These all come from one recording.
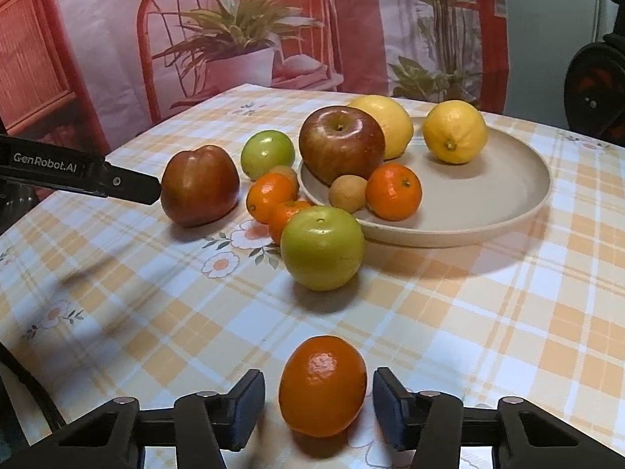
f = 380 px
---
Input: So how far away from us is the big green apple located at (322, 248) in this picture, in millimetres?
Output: about 192 millimetres
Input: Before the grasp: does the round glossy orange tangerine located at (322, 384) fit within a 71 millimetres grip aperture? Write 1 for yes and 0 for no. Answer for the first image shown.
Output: 1
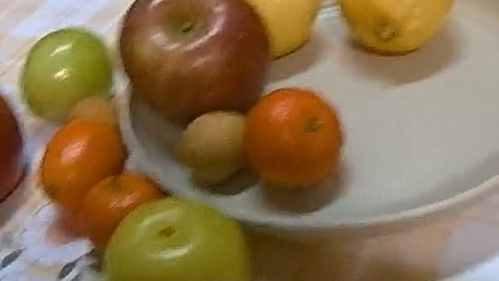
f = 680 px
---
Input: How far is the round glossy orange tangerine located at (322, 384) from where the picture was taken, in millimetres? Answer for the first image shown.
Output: about 127 millimetres
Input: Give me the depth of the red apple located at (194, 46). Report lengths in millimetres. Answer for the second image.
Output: about 266 millimetres
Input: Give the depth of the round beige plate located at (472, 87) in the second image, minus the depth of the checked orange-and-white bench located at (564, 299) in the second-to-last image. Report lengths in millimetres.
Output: 106 millimetres
